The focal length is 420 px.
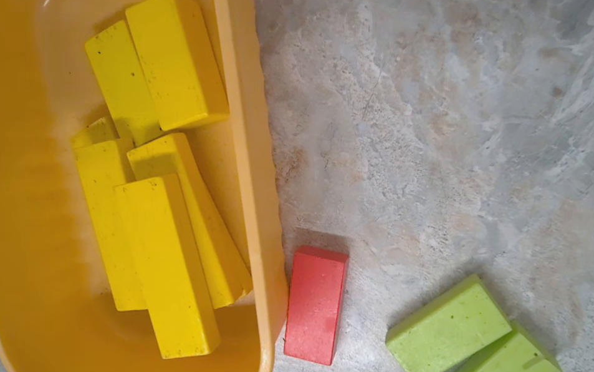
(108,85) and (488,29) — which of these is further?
(108,85)

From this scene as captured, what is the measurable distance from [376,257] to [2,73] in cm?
23.0

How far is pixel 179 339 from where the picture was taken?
0.225 meters

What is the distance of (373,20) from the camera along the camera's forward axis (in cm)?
21.5

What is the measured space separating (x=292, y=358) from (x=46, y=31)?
0.237 m

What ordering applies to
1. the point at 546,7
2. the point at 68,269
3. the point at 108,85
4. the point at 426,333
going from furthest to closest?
1. the point at 68,269
2. the point at 108,85
3. the point at 426,333
4. the point at 546,7

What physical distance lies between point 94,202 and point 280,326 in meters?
0.123

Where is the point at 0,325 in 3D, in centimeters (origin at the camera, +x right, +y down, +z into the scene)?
(-16.0, 7.1, 24.0)

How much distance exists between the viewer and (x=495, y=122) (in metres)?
0.205

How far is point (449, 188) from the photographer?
0.711 feet

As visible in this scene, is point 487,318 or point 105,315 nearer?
point 487,318

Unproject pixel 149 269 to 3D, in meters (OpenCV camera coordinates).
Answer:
(-0.075, 0.041, 0.223)

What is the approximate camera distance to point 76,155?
24.3 cm

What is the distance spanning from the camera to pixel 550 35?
0.631 ft

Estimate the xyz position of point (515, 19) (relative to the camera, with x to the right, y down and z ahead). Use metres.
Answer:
(0.105, -0.074, 0.196)

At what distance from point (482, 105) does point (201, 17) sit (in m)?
0.152

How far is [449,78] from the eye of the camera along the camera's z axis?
8.20 inches

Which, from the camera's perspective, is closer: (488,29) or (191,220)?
(488,29)

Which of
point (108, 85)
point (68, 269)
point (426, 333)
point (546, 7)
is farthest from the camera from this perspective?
point (68, 269)

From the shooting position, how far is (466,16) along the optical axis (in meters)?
0.202

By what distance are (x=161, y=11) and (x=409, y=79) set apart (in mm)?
127

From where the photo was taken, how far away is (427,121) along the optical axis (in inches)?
8.45

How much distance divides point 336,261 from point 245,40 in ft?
0.375
